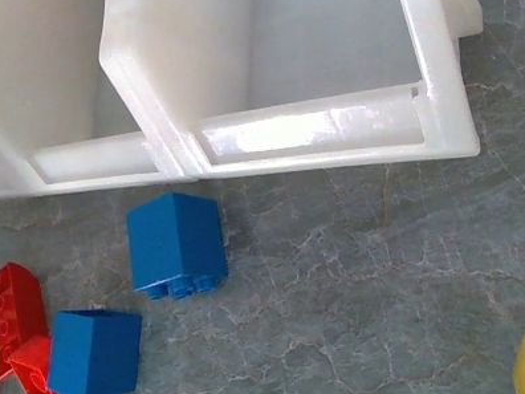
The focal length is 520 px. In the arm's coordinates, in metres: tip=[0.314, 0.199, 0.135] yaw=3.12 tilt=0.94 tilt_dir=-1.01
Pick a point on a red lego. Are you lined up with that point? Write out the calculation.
Red lego: at (29, 361)
Spot straight below the gripper: (454, 331)
Error right in the image ≈ -0.207 m
Error up in the image ≈ -0.018 m
Image right, in the arm's axes = (cos(yaw), sin(yaw)) = (cos(3.12), sin(3.12)) = (-1.000, 0.022)
Image up, in the arm's axes = (-sin(yaw), cos(yaw)) = (-0.022, -1.000)
Move = error right × image right + error up × image up = -0.207 × (-1.000, 0.022) + (-0.018) × (-0.022, -1.000) = (0.207, 0.013) m
Target = tip + move = (0.314, 0.199) + (0.207, 0.013) = (0.521, 0.212) m
Length of the move = √(0.207² + 0.013²) = 0.207 m
Lined up (within 0.02 m)? 0.207 ≥ 0.02, so no
